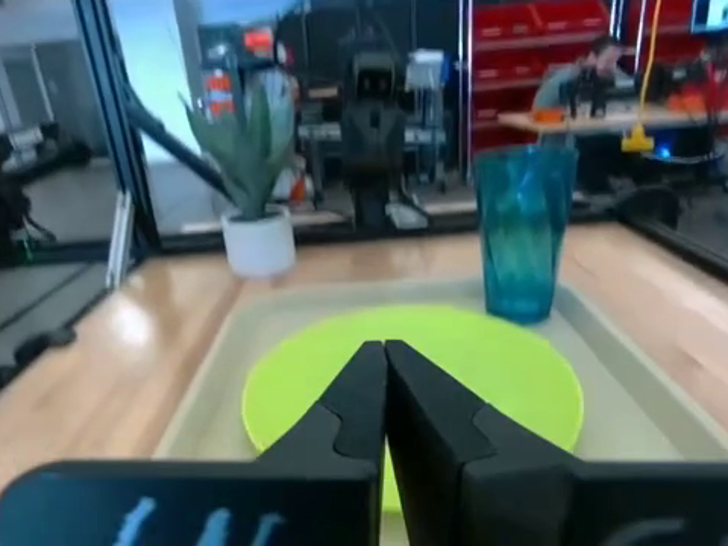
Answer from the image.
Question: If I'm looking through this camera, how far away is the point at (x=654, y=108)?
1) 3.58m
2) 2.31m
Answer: 2

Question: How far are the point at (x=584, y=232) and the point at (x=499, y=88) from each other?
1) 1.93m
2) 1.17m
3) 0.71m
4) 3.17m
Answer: 4

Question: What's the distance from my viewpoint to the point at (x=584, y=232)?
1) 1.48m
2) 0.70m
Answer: 2

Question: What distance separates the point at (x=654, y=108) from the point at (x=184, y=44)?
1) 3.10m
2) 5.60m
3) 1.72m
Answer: 1

